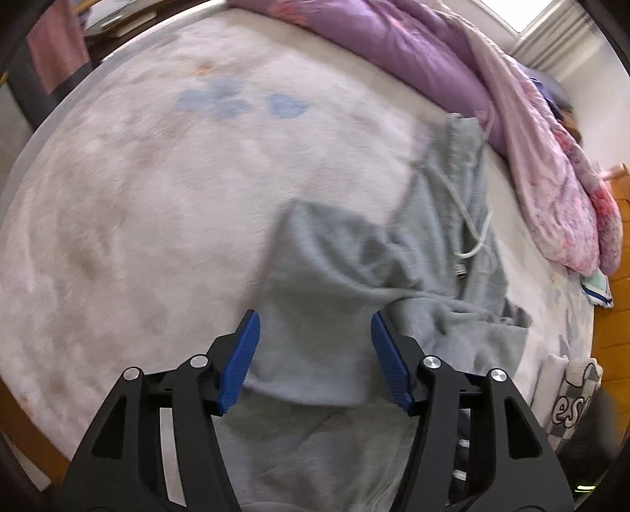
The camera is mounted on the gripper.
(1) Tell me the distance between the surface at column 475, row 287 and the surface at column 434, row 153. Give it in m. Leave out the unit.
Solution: 0.221
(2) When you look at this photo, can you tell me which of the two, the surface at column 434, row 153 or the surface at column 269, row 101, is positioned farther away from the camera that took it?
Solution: surface at column 434, row 153
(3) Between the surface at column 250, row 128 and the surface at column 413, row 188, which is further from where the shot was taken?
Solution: surface at column 413, row 188
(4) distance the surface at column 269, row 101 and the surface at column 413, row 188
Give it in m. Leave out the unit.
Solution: 0.236
